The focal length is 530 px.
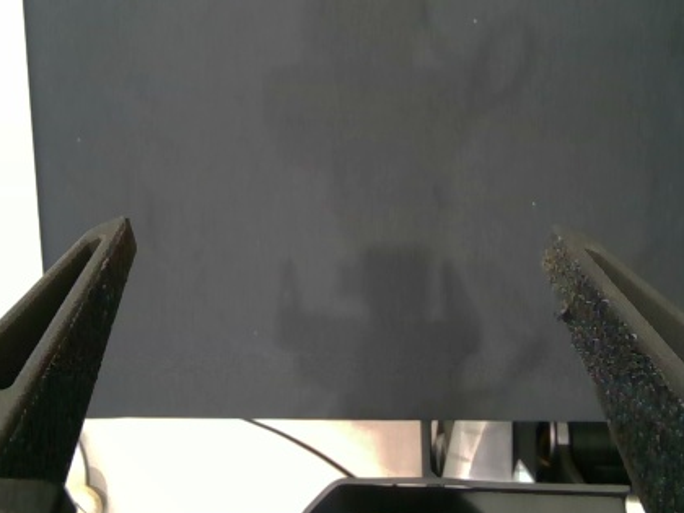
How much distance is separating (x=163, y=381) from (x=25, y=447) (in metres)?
0.321

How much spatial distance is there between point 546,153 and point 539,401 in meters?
0.158

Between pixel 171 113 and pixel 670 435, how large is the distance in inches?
13.71

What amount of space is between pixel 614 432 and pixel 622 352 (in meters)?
0.016

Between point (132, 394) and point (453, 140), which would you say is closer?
point (453, 140)

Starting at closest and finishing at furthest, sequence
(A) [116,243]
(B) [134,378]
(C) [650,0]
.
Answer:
(A) [116,243]
(C) [650,0]
(B) [134,378]

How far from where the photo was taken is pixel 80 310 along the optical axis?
0.290 feet

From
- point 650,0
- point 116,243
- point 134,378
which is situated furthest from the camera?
point 134,378

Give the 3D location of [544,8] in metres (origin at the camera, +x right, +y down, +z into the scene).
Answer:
(0.125, -0.155, 0.339)

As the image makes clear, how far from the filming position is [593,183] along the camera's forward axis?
1.124 feet

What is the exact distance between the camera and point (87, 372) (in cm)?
9.1

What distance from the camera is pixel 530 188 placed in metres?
0.346

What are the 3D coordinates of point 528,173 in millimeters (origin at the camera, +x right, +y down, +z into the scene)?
(117, -53, 345)

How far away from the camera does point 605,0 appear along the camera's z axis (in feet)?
1.102

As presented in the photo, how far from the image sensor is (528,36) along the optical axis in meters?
0.341

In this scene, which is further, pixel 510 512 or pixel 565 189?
pixel 510 512

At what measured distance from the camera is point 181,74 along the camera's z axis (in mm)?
359

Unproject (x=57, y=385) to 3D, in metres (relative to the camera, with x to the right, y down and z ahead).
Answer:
(-0.045, 0.020, 0.080)

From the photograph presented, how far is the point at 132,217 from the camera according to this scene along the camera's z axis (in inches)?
14.49

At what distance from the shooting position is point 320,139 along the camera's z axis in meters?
0.355

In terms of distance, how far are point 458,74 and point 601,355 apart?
276 mm

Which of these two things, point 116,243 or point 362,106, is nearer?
point 116,243

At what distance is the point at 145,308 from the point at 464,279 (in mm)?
223
